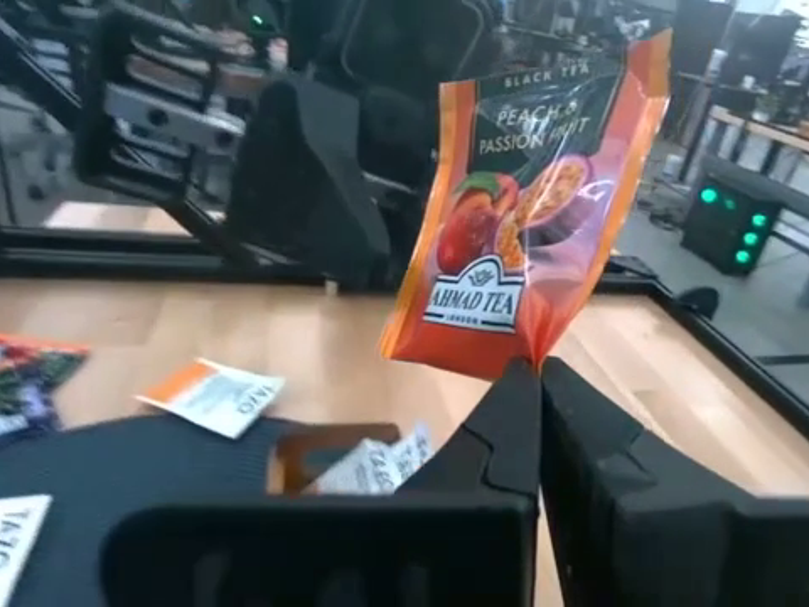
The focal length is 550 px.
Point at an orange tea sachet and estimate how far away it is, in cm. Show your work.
Position in the image: (548, 128)
Edges: (487, 379), (561, 62)
Apparent span = sqrt((561 - 487)^2 + (379 - 62)^2) = 326 px
True span: about 7.5 cm
Distance = focal length * true span / apparent span = 550 * 7.5 / 326 = 12.7 cm
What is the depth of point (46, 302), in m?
0.48
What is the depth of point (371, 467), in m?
0.31
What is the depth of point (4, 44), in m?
0.42
